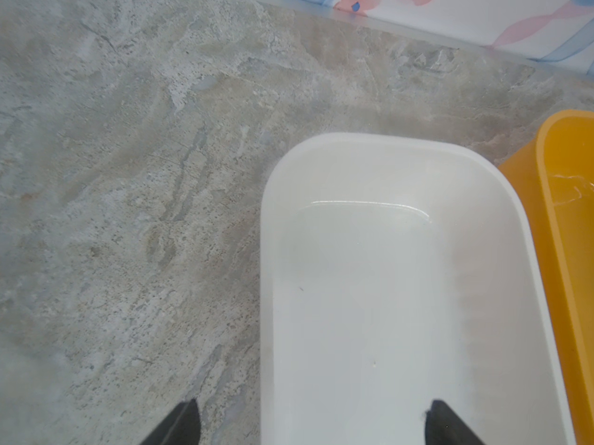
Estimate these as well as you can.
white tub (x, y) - (381, 289)
